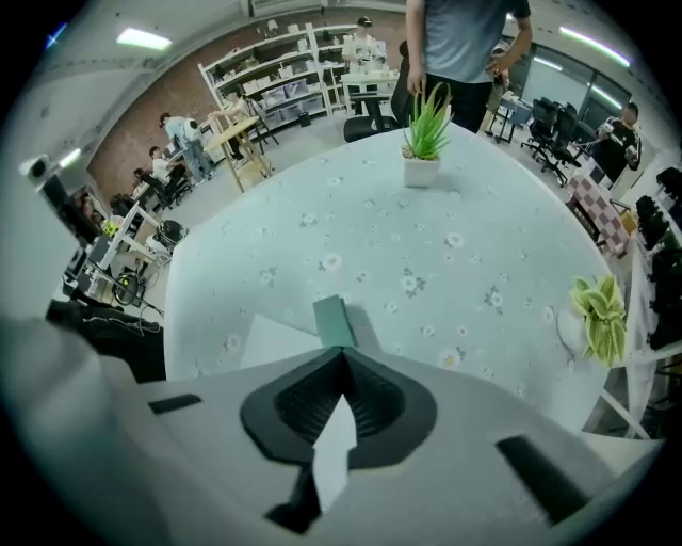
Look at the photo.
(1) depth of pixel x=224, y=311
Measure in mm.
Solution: roughly 176 mm
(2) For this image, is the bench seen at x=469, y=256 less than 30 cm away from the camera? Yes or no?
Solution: yes
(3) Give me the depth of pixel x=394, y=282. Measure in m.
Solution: roughly 0.158 m
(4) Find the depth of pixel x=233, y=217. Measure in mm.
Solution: roughly 256 mm
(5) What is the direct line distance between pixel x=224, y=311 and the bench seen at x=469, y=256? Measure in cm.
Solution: roughly 30.7 cm
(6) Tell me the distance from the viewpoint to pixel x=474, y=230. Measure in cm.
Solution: roughly 16.6 cm
